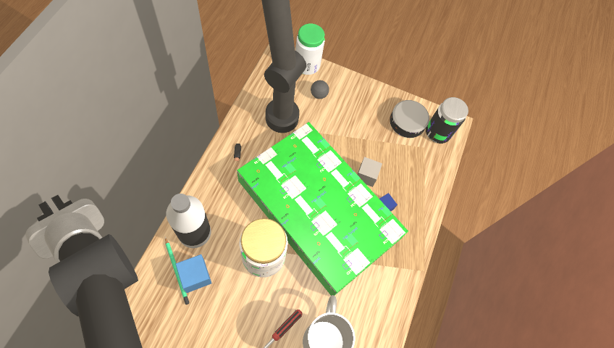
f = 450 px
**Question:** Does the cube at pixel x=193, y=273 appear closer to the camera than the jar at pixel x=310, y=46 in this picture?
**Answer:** yes

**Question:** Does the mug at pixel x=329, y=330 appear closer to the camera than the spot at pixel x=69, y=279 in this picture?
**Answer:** no

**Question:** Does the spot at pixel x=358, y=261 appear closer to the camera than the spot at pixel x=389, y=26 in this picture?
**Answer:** yes

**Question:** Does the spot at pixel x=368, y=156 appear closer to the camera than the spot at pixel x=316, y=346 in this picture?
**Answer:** no

